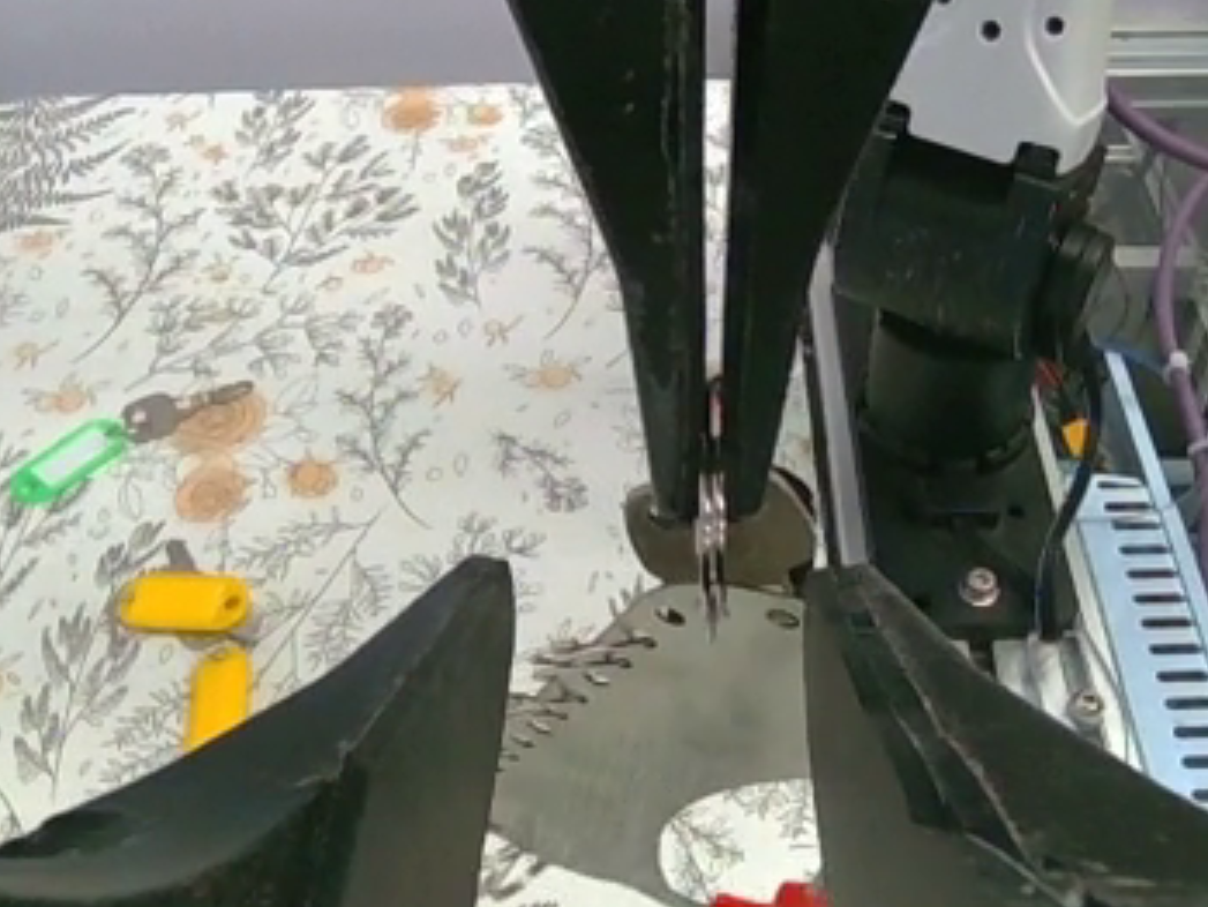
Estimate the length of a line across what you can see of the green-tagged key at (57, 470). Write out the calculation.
Actual size ≈ 5.0 cm
Edge pixels: (15, 500), (123, 424)
Size in pixels = √((123 − 15)² + (500 − 424)²) = 132 px
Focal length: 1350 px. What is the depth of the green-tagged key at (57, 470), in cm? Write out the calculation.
Distance from the camera = focal length × actual size ÷ size in pixels = 1350 × 5.0 ÷ 132 = 51.1 cm
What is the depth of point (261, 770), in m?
0.086
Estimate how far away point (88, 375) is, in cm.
56.8
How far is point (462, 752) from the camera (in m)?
0.113
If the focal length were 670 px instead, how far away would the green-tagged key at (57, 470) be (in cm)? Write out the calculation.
Distance from the camera = focal length × actual size ÷ size in pixels = 670 × 5.0 ÷ 132 = 25.4 cm
